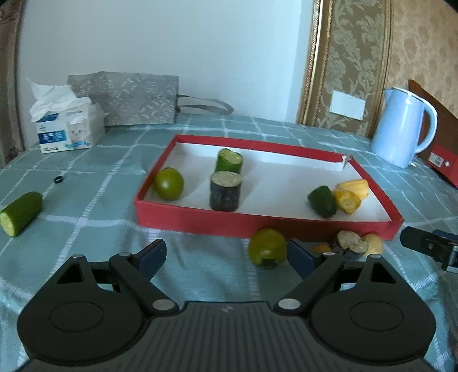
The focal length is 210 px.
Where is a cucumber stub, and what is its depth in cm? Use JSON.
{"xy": [229, 161], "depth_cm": 26.4}
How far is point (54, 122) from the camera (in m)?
0.295
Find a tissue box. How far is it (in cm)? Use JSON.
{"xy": [69, 129], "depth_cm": 30.9}
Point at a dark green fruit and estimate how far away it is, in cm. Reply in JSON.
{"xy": [322, 201], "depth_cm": 24.3}
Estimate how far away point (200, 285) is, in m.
0.158
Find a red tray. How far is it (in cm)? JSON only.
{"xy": [266, 222], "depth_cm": 19.4}
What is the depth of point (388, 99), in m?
0.479
